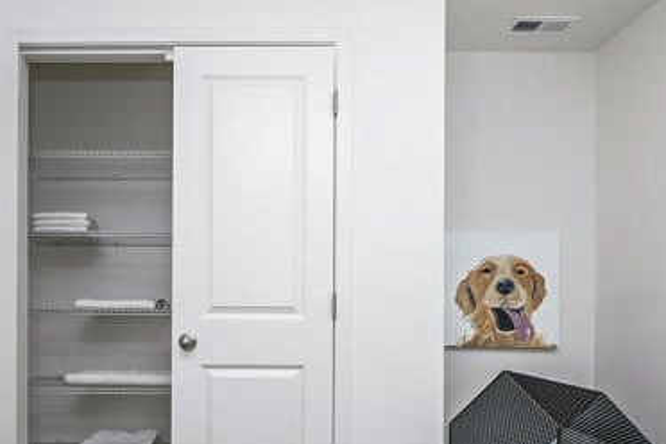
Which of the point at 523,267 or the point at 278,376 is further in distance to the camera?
the point at 523,267

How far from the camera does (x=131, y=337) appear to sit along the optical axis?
356cm

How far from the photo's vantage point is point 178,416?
2.59 m

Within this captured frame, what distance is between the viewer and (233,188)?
8.73 ft

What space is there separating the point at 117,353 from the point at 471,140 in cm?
230

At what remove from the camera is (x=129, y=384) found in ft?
9.94

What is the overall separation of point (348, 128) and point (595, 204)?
6.46 feet

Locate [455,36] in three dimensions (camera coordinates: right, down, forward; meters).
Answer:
(0.65, -0.99, 3.76)

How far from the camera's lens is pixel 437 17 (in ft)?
8.92

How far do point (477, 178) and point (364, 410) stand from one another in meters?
1.81

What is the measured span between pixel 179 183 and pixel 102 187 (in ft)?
3.79

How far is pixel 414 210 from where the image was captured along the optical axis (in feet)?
8.80

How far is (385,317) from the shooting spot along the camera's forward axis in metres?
2.65

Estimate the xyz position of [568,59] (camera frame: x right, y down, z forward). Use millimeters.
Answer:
(1328, -917, 4040)

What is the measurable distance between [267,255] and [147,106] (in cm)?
151

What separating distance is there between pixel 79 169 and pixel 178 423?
162cm

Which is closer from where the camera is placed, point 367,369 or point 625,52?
point 367,369

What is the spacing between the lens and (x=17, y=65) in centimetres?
257

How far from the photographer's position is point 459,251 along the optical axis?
12.9 ft

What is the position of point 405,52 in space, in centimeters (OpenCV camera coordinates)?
(28, -65, 271)

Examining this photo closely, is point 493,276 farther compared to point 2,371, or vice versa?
point 493,276
